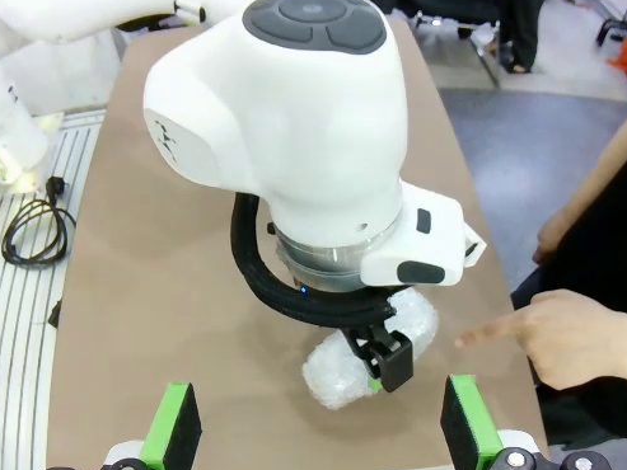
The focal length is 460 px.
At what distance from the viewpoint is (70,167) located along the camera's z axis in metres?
0.87

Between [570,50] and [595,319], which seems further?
[570,50]

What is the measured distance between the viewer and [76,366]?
512mm

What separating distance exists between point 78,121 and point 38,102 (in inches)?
50.59

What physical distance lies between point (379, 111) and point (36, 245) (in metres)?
0.78

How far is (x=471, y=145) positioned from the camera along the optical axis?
6.462 ft

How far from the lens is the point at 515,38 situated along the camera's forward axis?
2.17 m

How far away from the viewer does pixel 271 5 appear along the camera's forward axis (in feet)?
0.68

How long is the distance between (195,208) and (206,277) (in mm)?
114

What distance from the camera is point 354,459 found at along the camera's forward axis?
460 millimetres

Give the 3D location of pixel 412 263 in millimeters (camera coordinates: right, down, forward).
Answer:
(62, 18, 285)

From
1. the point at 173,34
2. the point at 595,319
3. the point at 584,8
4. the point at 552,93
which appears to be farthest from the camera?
the point at 584,8

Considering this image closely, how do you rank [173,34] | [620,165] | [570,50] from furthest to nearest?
[570,50], [173,34], [620,165]

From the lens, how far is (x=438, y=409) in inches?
19.25

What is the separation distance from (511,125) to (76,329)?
2.08 meters

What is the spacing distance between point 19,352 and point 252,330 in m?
0.44

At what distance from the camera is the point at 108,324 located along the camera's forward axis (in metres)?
0.54

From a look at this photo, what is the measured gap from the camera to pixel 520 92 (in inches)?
86.88

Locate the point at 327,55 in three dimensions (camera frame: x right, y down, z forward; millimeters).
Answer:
(6, -80, 195)

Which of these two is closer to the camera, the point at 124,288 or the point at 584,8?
the point at 124,288

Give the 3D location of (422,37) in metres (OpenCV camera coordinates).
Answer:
(0.622, -1.138, 2.450)

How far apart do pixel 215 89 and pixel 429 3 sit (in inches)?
79.96

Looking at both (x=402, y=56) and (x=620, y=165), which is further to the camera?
(x=402, y=56)
